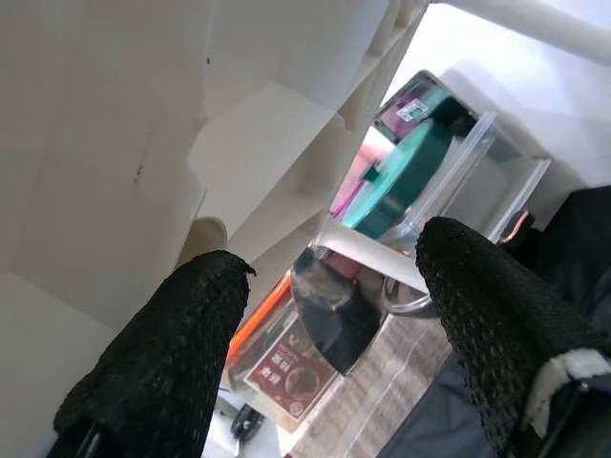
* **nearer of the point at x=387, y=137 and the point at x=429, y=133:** point at x=429, y=133
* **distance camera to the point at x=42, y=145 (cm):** 9
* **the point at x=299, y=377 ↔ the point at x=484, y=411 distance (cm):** 102
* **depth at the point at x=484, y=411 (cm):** 7
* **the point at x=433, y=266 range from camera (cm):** 9
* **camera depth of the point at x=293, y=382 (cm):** 103
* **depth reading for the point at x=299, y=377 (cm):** 103
